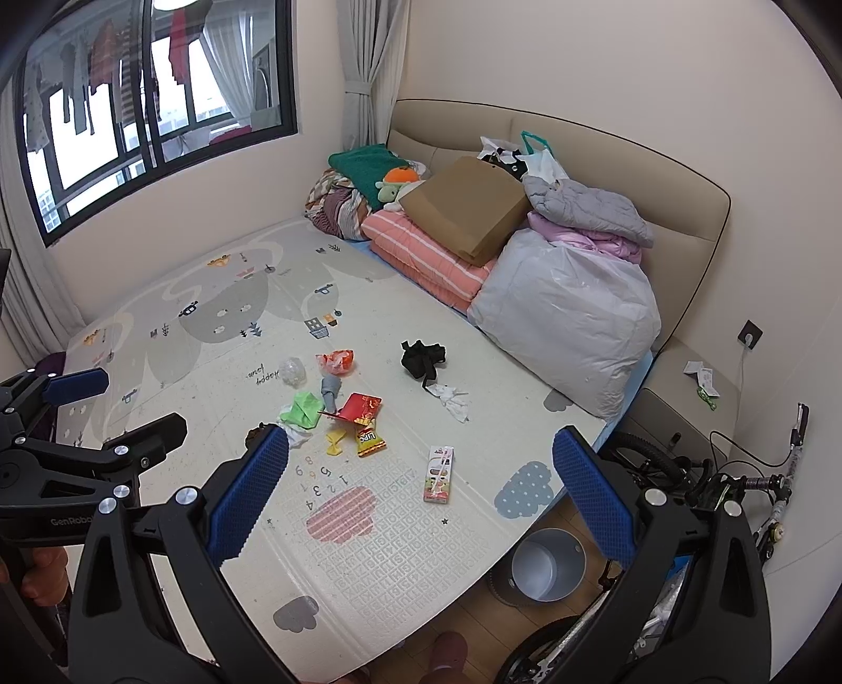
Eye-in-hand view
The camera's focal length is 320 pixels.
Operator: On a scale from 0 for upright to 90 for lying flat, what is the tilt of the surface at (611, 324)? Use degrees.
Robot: about 36 deg
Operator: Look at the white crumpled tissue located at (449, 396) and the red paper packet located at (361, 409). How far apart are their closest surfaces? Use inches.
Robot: about 5.1 inches
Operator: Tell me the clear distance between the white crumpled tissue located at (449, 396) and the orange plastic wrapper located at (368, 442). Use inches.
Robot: about 6.9 inches
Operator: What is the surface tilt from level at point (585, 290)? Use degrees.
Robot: about 25 deg
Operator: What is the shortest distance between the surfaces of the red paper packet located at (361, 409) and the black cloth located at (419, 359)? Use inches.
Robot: about 4.2 inches
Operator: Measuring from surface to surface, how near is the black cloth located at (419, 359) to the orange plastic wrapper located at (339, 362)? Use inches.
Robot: about 5.1 inches
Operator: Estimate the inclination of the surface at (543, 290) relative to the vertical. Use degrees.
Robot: about 25 deg
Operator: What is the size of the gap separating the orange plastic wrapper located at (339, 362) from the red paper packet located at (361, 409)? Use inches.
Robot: about 2.8 inches
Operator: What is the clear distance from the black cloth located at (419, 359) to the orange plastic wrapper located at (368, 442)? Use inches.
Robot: about 6.4 inches
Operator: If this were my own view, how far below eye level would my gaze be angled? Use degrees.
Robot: about 45 deg
